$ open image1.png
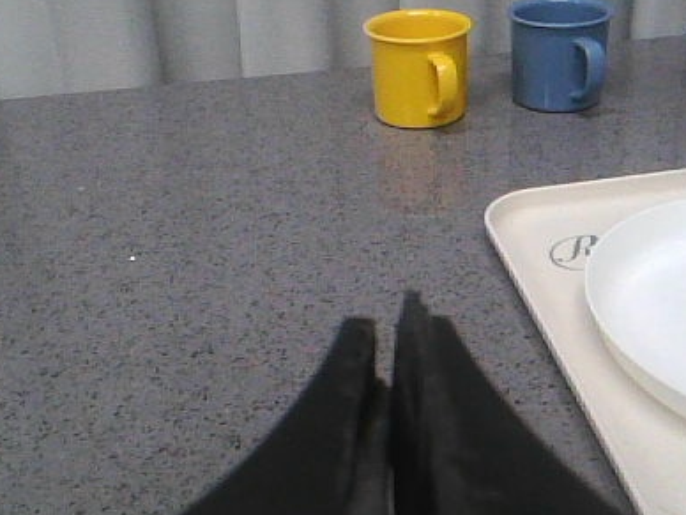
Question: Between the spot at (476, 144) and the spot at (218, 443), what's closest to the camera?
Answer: the spot at (218, 443)

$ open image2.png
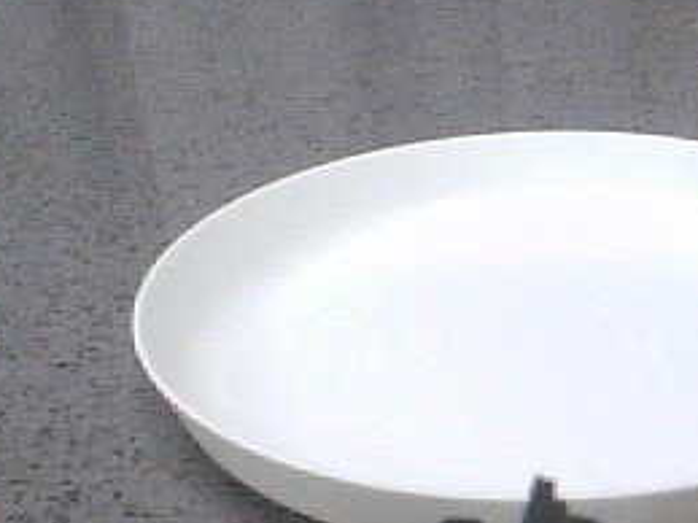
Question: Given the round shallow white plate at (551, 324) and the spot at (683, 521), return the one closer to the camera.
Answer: the spot at (683, 521)

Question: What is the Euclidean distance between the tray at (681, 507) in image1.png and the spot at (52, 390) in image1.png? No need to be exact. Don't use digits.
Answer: two hundred fifty-six millimetres

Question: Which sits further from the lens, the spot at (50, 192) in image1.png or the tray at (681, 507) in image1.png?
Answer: the spot at (50, 192) in image1.png

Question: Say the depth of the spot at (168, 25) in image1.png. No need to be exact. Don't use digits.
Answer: seven hundred thirteen millimetres

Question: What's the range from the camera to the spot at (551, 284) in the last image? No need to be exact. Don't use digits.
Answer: three hundred thirty-seven millimetres

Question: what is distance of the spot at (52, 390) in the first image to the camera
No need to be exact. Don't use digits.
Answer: three hundred eighty-seven millimetres

